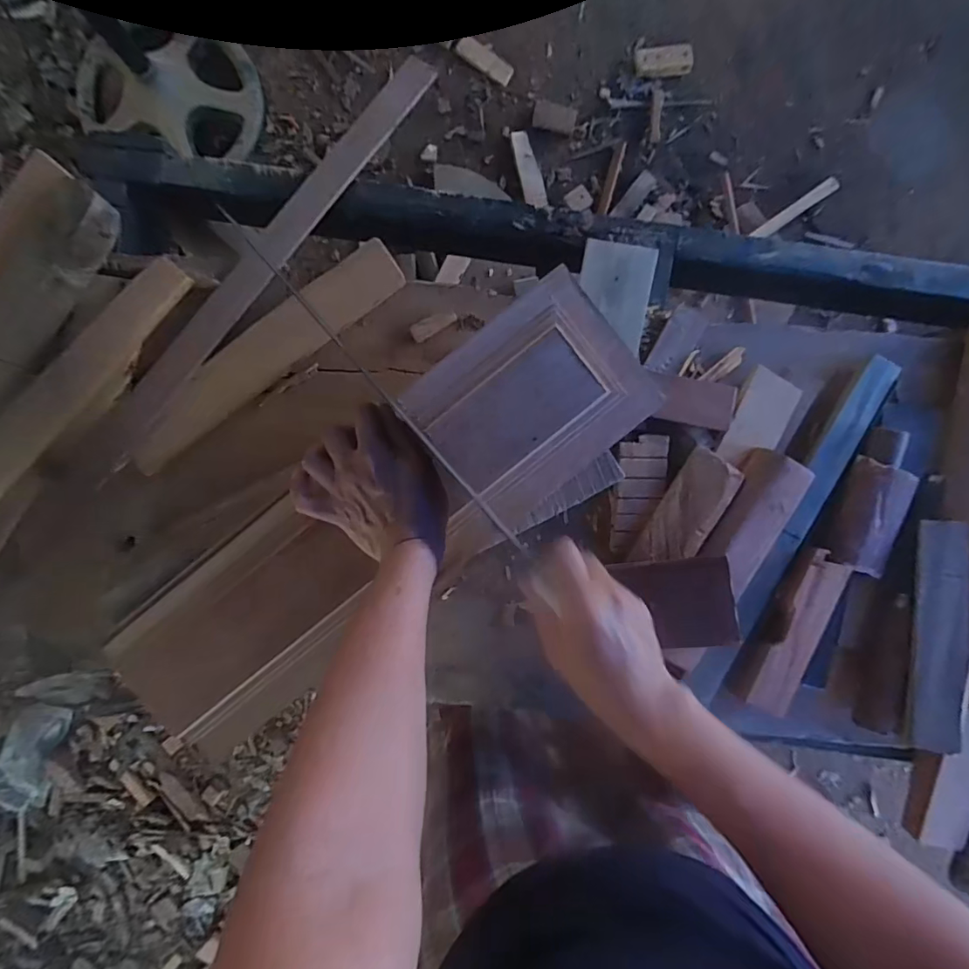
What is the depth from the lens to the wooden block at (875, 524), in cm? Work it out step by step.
Edges: (894, 467), (851, 570)
True size parallel to the image plane ≈ 10.4 cm
Size in the image = √((894 - 851)² + (570 - 467)²) = 112 px
Focal length ≈ 510 px
Distance from the camera = focal length × true size / size in the image = 510 × 10.4 / 112 = 47.4 cm
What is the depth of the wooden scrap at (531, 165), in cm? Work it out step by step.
Edges: (518, 131), (538, 208)
True size parallel to the image plane ≈ 18.0 cm
Size in the image = √((538 - 518)² + (208 - 131)²) = 80 px
Distance from the camera = focal length × true size / size in the image = 510 × 18.0 / 80 = 114.8 cm
